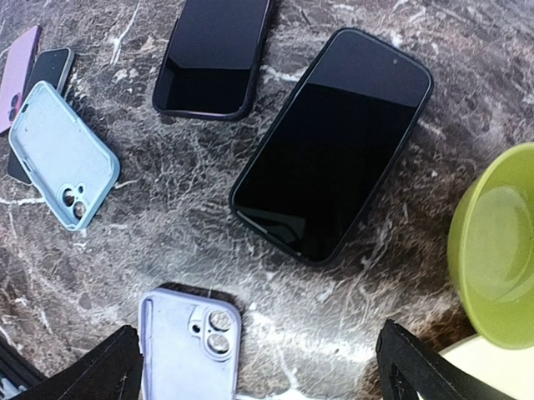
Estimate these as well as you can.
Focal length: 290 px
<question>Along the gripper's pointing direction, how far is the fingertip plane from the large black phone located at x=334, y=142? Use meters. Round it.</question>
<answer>0.10 m.</answer>
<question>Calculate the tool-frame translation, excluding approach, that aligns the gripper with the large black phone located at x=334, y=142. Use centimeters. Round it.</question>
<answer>Right by 4 cm, then up by 5 cm.</answer>
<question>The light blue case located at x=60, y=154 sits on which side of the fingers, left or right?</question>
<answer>Left.</answer>
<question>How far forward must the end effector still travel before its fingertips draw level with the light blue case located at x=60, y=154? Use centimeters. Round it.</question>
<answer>14 cm.</answer>
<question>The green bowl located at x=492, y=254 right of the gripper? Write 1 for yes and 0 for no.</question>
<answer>1</answer>
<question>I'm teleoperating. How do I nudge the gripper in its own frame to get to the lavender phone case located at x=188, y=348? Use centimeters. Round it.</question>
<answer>Left by 5 cm, then down by 9 cm, then forward by 6 cm.</answer>
